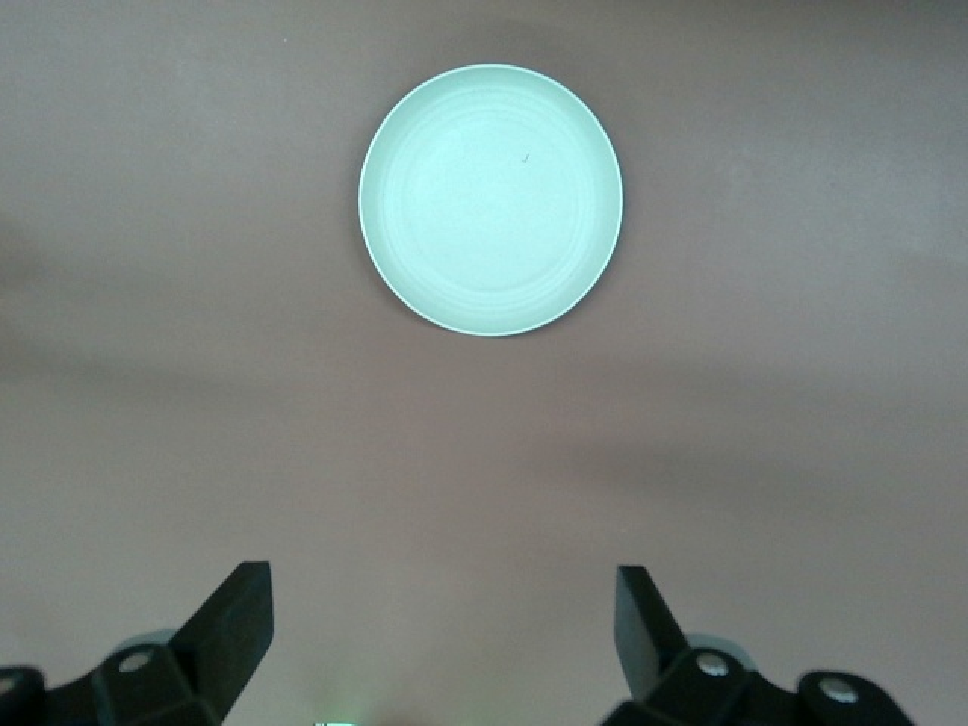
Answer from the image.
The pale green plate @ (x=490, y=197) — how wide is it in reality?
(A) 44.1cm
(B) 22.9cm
(B) 22.9cm
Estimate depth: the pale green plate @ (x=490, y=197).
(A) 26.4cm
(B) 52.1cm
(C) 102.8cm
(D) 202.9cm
(B) 52.1cm
